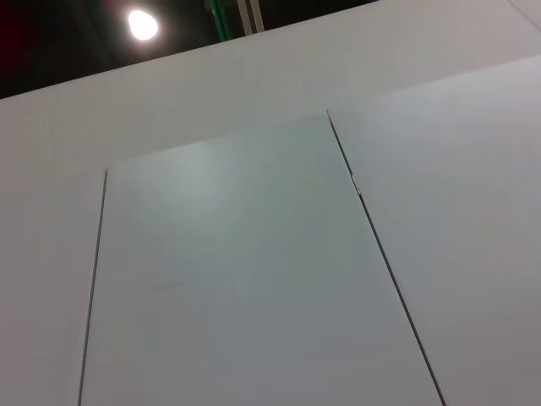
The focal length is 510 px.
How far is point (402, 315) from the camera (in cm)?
60.3
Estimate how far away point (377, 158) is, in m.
0.802
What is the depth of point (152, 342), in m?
0.641
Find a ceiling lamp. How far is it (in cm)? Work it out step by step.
Position in the image: (143, 25)
Endpoints: (130, 30), (154, 18)
Apparent span = √((154 - 130)² + (30 - 18)²) = 27 px
Real span ≈ 14.9 cm
Depth = focal length × real span / apparent span = 510 × 14.9 / 27 = 281.4 cm
